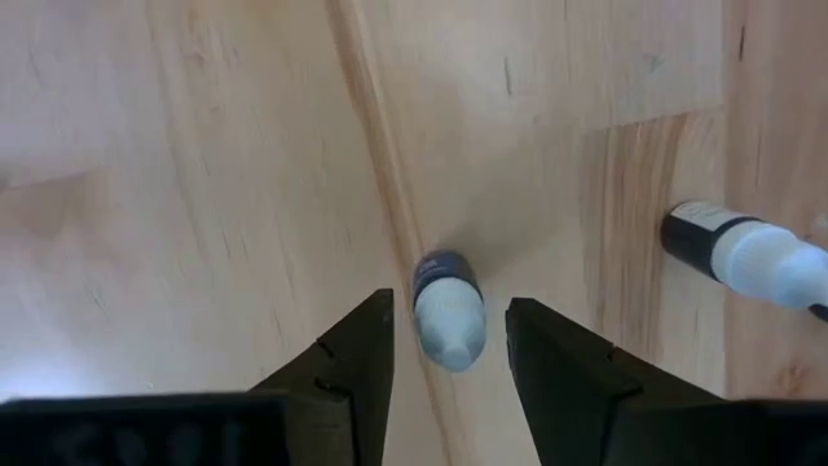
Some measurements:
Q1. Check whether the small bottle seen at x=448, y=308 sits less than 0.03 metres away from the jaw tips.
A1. yes

